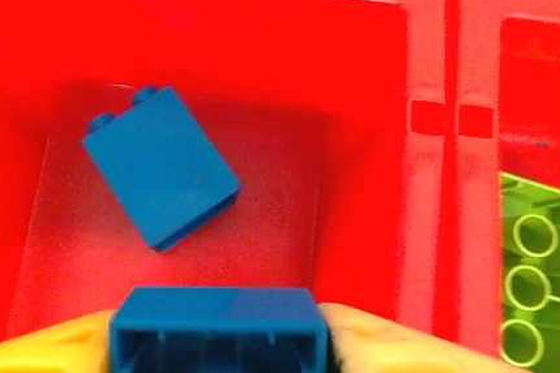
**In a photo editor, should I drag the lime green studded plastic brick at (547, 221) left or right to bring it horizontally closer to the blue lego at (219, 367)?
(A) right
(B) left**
B

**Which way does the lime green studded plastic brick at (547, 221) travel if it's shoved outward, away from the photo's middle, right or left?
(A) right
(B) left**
A

